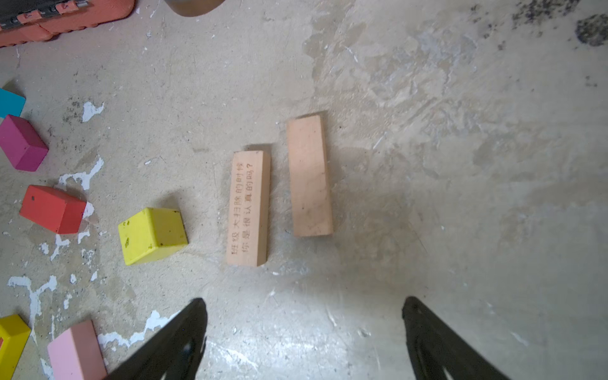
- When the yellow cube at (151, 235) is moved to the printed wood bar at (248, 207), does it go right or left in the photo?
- Right.
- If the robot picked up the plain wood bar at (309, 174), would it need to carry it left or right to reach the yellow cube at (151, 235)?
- Left.
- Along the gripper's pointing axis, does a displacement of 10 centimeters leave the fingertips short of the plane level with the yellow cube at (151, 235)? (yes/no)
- No.
